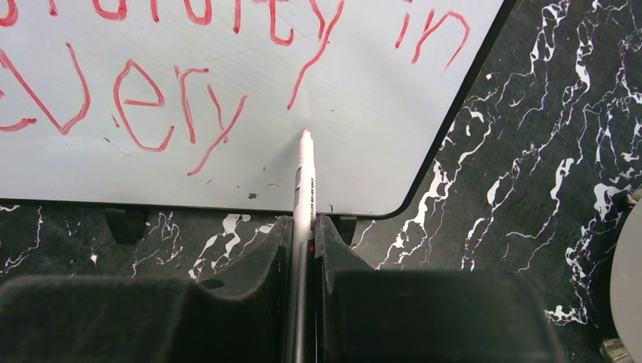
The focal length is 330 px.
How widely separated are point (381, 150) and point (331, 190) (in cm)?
4.6

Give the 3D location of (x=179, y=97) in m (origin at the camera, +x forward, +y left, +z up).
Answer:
(0.173, 0.075, 0.046)

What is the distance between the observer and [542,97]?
0.344 meters

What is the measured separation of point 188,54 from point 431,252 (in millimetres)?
241

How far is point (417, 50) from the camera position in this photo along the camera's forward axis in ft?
0.536

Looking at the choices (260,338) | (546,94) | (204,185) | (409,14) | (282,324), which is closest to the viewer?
(260,338)

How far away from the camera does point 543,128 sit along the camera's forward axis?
33.7cm

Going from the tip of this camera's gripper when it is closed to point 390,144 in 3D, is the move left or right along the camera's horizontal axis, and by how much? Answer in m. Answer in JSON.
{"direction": "right", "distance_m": 0.051}

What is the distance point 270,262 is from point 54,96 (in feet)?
0.517

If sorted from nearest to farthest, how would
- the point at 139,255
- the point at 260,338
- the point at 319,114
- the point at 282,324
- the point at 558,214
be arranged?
the point at 260,338 < the point at 282,324 < the point at 319,114 < the point at 139,255 < the point at 558,214

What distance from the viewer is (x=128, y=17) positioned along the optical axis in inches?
5.60

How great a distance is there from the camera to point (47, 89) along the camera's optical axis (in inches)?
6.40

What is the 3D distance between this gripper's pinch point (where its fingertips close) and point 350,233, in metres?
0.125

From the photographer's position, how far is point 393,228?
0.286 m

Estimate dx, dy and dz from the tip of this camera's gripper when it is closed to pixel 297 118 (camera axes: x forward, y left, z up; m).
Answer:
(0.038, 0.006, 0.056)

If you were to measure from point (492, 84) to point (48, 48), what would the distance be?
356 mm

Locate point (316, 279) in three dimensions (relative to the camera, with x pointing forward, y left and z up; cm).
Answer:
(10.4, 0.2, -3.0)

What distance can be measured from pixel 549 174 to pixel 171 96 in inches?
13.70

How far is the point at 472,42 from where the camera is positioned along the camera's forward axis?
16.2cm

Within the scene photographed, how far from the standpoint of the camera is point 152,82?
6.50 inches

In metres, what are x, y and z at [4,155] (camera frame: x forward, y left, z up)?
(0.187, 0.183, 0.017)

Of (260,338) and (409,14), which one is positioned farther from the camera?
(409,14)

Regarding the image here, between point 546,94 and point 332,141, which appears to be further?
point 546,94

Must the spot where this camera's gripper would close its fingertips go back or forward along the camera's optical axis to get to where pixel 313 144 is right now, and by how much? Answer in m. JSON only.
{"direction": "forward", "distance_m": 0.052}

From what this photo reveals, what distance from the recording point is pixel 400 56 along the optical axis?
16.5 cm

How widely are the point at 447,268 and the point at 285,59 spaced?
0.745 ft

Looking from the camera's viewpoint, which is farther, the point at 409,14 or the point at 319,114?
the point at 319,114
